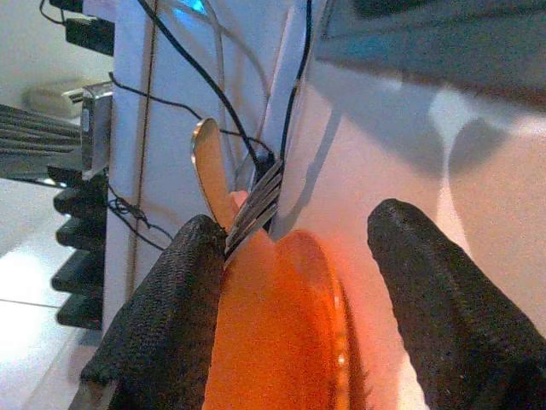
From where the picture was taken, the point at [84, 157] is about 43.5 centimeters away.
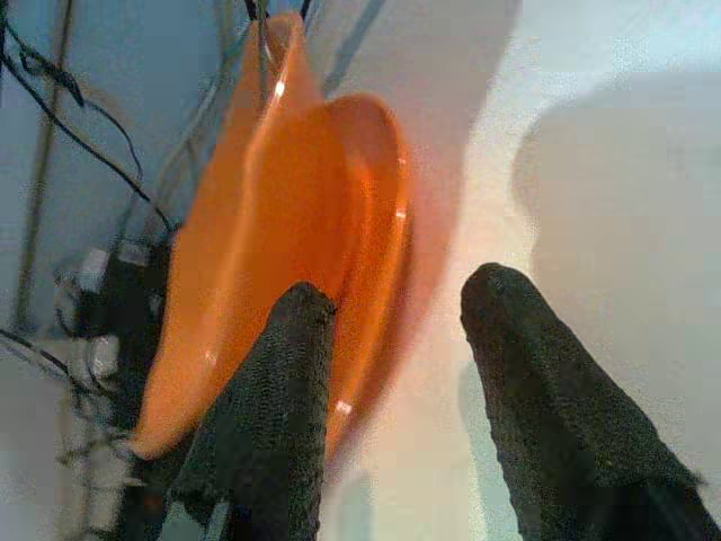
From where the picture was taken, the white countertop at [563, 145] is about 12.4 centimeters away.
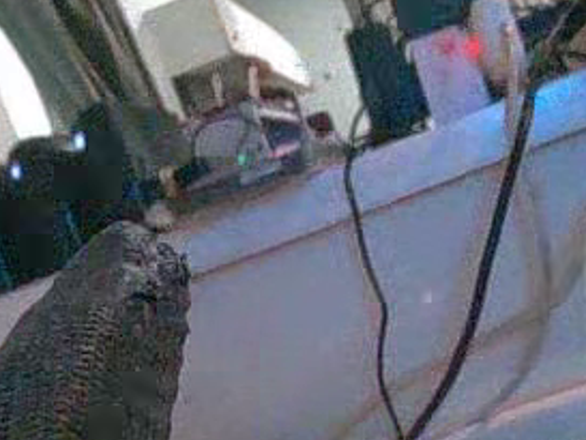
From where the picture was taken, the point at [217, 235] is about 58.4 centimeters away.
